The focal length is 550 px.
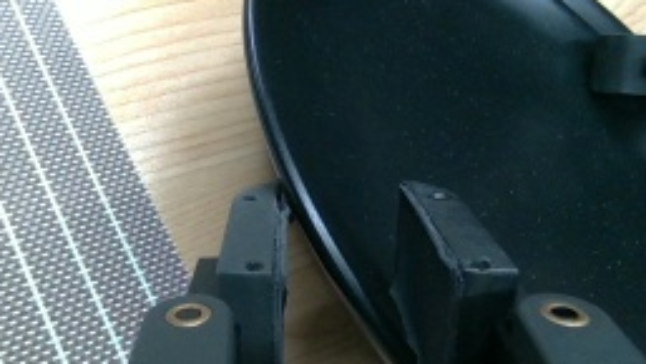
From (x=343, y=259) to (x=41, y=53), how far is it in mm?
124

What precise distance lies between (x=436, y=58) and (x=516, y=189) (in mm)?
57

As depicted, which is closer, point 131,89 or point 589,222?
point 131,89

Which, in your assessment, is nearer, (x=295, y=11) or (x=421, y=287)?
(x=421, y=287)

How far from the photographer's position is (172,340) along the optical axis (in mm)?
64

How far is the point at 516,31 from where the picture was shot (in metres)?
0.229

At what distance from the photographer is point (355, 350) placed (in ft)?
0.542

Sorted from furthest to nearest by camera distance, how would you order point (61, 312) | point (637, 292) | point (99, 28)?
1. point (637, 292)
2. point (99, 28)
3. point (61, 312)

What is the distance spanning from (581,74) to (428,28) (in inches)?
2.90

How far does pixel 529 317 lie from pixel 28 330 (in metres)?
0.114

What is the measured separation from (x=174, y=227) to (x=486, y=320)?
105mm

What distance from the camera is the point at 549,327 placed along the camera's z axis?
67 mm

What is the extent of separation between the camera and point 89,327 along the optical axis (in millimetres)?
133

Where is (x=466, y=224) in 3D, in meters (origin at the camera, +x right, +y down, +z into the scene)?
(0.023, 0.007, 0.088)

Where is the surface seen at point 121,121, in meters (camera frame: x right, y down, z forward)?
(-0.062, -0.019, 0.166)

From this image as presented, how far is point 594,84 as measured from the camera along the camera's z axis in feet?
0.761

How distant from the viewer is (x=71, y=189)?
0.148m

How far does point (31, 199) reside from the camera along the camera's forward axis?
0.464ft

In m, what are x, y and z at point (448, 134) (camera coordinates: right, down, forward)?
(0.044, -0.017, 0.196)

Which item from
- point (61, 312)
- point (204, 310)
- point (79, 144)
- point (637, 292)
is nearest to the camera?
point (204, 310)

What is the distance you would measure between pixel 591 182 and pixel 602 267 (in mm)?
37

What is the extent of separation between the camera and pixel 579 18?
9.35 inches

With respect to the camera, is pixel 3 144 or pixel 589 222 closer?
pixel 3 144
